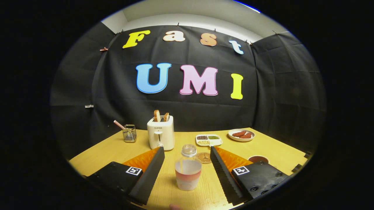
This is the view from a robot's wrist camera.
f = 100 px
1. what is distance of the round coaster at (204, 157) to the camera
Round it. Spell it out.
thirty-seven centimetres
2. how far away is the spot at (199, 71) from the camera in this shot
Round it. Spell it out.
eighty centimetres
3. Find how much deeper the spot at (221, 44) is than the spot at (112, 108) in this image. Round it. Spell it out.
seventeen centimetres
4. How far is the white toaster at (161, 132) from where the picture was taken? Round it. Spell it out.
thirty-nine centimetres
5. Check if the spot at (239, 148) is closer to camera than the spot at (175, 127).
yes
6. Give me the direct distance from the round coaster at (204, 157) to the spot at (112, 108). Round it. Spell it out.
eighty-five centimetres
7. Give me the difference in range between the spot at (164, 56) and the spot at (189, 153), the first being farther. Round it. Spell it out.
fifty-five centimetres
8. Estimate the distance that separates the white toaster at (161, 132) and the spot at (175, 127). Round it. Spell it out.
forty-one centimetres
